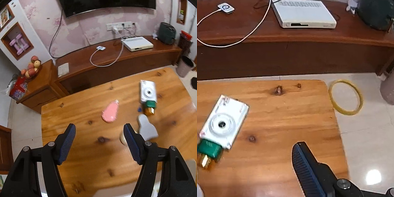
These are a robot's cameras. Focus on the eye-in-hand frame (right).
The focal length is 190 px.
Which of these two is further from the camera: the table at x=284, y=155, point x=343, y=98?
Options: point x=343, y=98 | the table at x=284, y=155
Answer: point x=343, y=98
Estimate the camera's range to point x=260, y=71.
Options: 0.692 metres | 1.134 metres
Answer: 1.134 metres
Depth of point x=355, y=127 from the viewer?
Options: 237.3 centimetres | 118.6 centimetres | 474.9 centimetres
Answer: 118.6 centimetres
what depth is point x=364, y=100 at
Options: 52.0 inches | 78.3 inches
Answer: 52.0 inches
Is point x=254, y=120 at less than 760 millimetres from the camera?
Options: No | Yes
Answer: Yes
